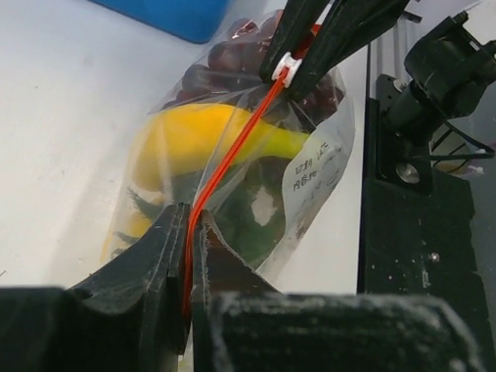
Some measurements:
Is the pointing axis of your fingers within 2 centimetres of the yellow banana at column 188, row 134? True or false? Answer: false
Along the gripper's pointing direction, how far is the fingertip plane from the yellow banana at column 188, row 134? Roughly is fine. Say it as you would aloud. Answer: seven centimetres
